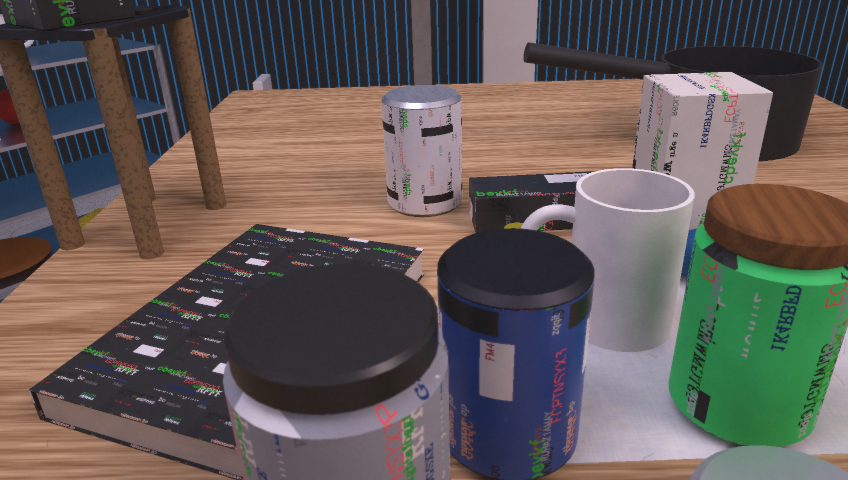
### I want to know how far the mug at [629, 251] is from the camera.
about 38.2 centimeters

### Guess how far the jar at [762, 313] is from the lens.
about 29.9 centimeters

### The can at [514, 349] is how far from the spot at [286, 124]?
about 69.0 centimeters

### how far away is the can at [514, 349] from the camera in this shot
about 28.2 centimeters

### camera to the spot at [563, 448] distance pls
about 32.0 centimeters

### Determine whether the spot at [612, 381] or the spot at [91, 81] is closer to the camera.
the spot at [612, 381]

